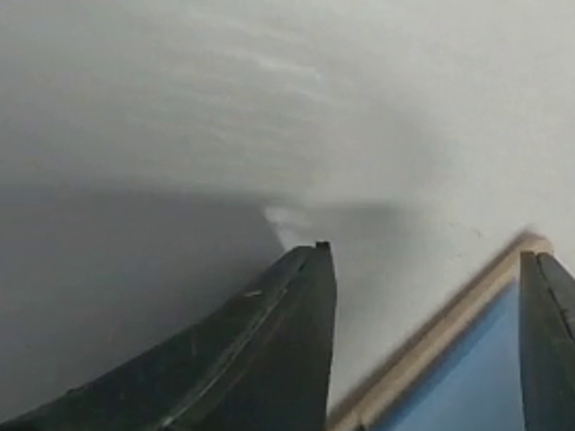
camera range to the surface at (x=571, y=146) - 20 centimetres
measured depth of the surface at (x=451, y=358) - 19 centimetres
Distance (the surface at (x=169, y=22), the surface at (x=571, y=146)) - 11 centimetres
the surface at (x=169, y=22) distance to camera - 13 centimetres
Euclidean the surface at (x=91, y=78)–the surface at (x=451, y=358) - 10 centimetres
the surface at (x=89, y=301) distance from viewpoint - 13 centimetres
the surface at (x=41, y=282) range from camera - 13 centimetres
